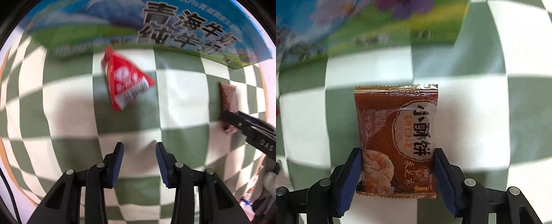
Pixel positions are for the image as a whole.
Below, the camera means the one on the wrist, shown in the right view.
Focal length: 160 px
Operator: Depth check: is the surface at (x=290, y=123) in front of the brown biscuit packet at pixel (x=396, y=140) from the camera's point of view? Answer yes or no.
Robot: no
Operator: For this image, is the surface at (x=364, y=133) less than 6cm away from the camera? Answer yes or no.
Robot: no
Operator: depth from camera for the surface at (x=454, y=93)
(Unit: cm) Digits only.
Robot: 13.6
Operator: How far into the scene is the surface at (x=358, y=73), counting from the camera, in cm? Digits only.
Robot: 14.6
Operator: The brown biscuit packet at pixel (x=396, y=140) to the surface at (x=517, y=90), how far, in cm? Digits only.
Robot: 12.1
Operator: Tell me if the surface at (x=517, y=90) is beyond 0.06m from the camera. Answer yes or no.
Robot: yes
